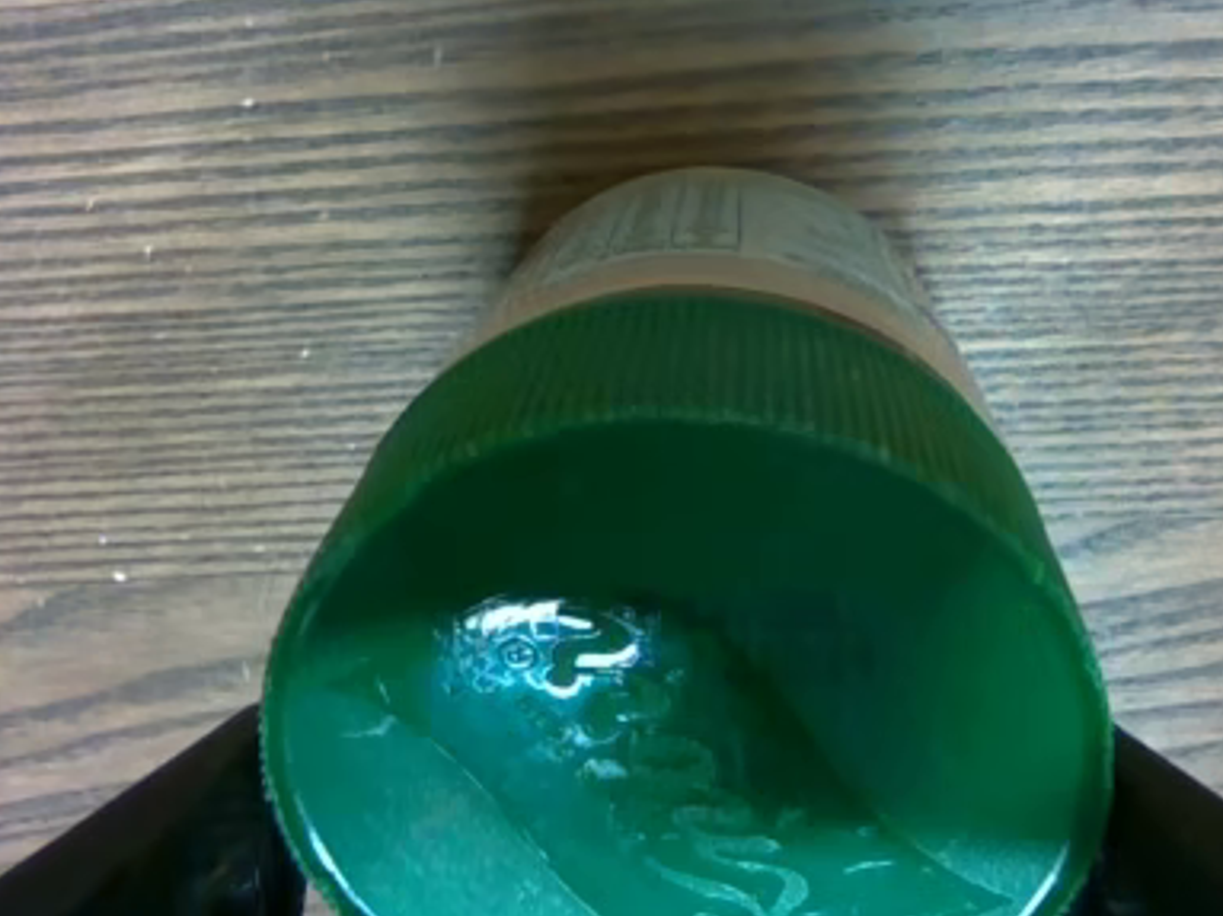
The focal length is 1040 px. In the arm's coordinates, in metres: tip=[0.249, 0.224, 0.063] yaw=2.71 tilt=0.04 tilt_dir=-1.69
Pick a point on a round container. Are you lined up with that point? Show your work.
Round container: pixel (688, 716)
Where the gripper would land: (700, 768)
Offset right in the picture ≈ 0.000 m
Offset up in the picture ≈ 0.019 m
Picture right, in the arm's axes = (cos(yaw), sin(yaw)) = (cos(2.71), sin(2.71)) = (-0.908, 0.418)
Picture up, in the arm's axes = (-sin(yaw), cos(yaw)) = (-0.418, -0.908)
Move = offset right × picture right + offset up × picture up = 0.000 × (-0.908, 0.418) + 0.019 × (-0.418, -0.908) = (-0.008, -0.017) m
New position = tip + move = (0.249, 0.224) + (-0.008, -0.017) = (0.241, 0.207) m
Distance to move = √((-0.008)² + (-0.017)²) = 0.019 m
Lined up (within 0.02 m)? 0.019 < 0.02, so yes
